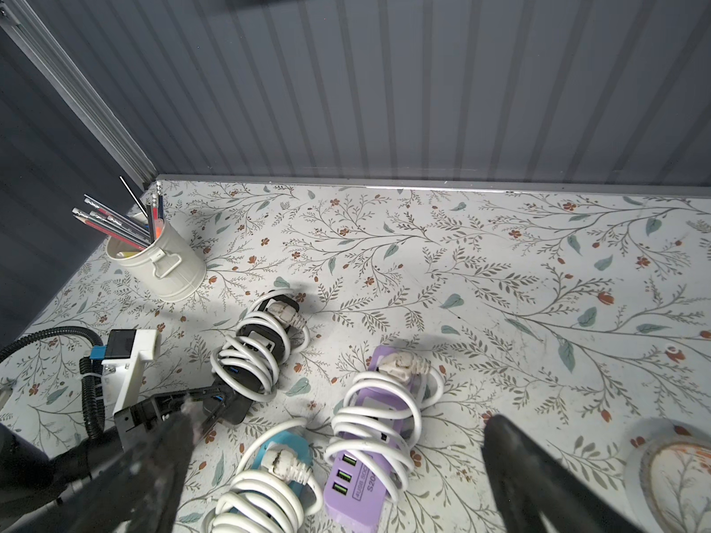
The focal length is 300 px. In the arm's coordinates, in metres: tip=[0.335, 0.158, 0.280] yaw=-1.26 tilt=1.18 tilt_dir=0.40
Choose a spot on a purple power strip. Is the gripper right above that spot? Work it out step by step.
Purple power strip: at (356, 480)
Where the gripper would land: (392, 497)
Error right in the image: about -0.029 m
Error up in the image: about 0.010 m
Image right, in the arm's axes = (cos(yaw), sin(yaw)) = (cos(-1.26), sin(-1.26)) = (0.306, -0.952)
Image up, in the arm's axes = (-sin(yaw), cos(yaw)) = (0.952, 0.306)
Move = error right * image right + error up * image up = -0.029 * (0.306, -0.952) + 0.010 * (0.952, 0.306) = (0.001, 0.031) m
Target = tip + move = (0.335, 0.158) + (0.001, 0.031) = (0.336, 0.189) m
Length of the move = sqrt(0.001^2 + 0.031^2) = 0.031 m
Lined up (within 0.02 m)? 0.031 >= 0.02, so no
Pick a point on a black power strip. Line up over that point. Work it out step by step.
Black power strip: at (269, 334)
Where the gripper would land: (392, 497)
Error right in the image: about -0.135 m
Error up in the image: about 0.154 m
Image right, in the arm's axes = (cos(yaw), sin(yaw)) = (cos(-1.26), sin(-1.26)) = (0.306, -0.952)
Image up, in the arm's axes = (-sin(yaw), cos(yaw)) = (0.952, 0.306)
Move = error right * image right + error up * image up = -0.135 * (0.306, -0.952) + 0.154 * (0.952, 0.306) = (0.105, 0.176) m
Target = tip + move = (0.335, 0.158) + (0.105, 0.176) = (0.440, 0.334) m
Length of the move = sqrt(0.105^2 + 0.176^2) = 0.205 m
Lined up before moving (within 0.02 m)? 0.205 >= 0.02, so no
